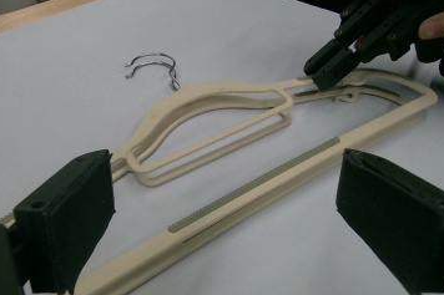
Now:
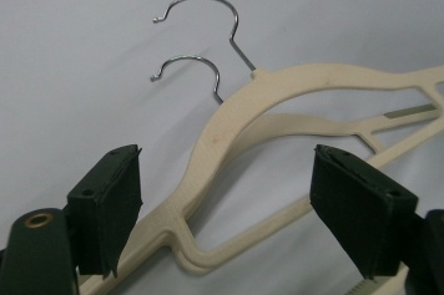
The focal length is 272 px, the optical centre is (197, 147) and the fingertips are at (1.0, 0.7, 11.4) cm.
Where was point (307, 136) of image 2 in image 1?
[235, 108]
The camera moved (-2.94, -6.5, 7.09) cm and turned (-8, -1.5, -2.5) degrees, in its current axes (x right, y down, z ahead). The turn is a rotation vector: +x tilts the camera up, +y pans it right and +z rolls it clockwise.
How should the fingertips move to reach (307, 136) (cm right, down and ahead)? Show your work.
Match in image 1: (235, 108)
Lens distortion: small
Without the rotation = (235, 108) rotated by (8, 1.5, 2.5) degrees = (246, 70)
Parallax in y = 70 - 136 = -66 px
Pixels from centre = 70 - 147 = -77 px
Depth = (focal length * move down - pixels from centre * move ahead) / parallax = (272 * (-6.5) - (-77) * 7.09) / (-66) = (-1768 - (-545.93)) / (-66) = -1222.07 / (-66) = 18.5 cm
Right of the camera = (x - centre x) * depth / focal length = (307 - 197) * 18.5 / 272 = 7.5 cm
Down from the camera = (y - centre y) * depth / focal length = (136 - 147) * 18.5 / 272 = -0.7 cm
From the fingertips = (right, down, depth) - fingertips = (7.5, -0.7, 18.5) - (1.0, 0.7, 11.4) = (6.5, -1.4, 7.1) cm
Is that point where the fingertips would close? no
